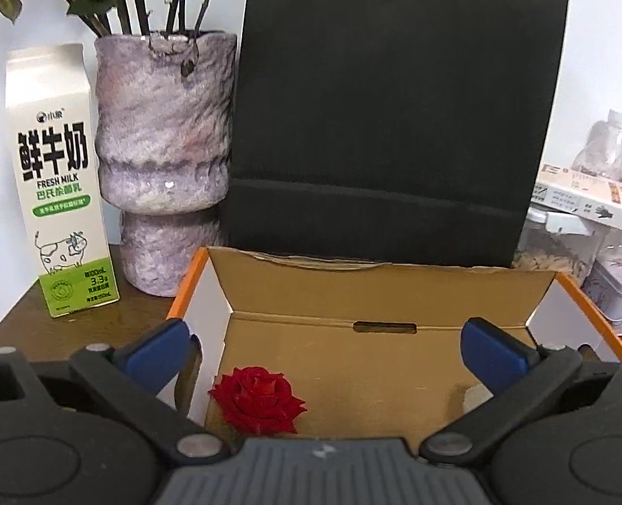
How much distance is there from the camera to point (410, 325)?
384 mm

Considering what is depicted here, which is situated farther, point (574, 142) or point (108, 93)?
point (574, 142)

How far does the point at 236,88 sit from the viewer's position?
0.33 m

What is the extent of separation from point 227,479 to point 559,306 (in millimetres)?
378

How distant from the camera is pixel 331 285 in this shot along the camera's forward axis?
36.3 cm

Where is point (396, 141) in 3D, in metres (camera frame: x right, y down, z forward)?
(0.067, -0.086, 0.319)

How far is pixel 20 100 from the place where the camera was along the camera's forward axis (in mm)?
253

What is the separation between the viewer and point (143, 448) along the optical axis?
5.9 centimetres

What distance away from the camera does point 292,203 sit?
13.57 inches

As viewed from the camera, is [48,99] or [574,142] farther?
[574,142]

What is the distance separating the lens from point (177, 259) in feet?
1.25

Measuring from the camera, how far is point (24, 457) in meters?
0.05

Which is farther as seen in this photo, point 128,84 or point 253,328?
point 253,328

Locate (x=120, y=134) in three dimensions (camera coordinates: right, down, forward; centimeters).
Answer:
(-15.3, -9.1, 30.7)

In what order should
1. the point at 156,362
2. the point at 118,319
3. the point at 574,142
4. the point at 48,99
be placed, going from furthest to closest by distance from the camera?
the point at 574,142 → the point at 118,319 → the point at 48,99 → the point at 156,362

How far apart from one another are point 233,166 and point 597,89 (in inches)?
16.29

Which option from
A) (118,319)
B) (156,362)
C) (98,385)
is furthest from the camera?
(118,319)

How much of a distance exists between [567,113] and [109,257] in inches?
19.85

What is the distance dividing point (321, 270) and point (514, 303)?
0.624ft

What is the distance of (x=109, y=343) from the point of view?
0.33 meters

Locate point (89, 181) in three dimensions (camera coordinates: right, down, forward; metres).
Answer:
(-0.184, -0.056, 0.316)

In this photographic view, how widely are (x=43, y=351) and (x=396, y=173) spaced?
0.33 meters

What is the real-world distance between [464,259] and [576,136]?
23.0 cm
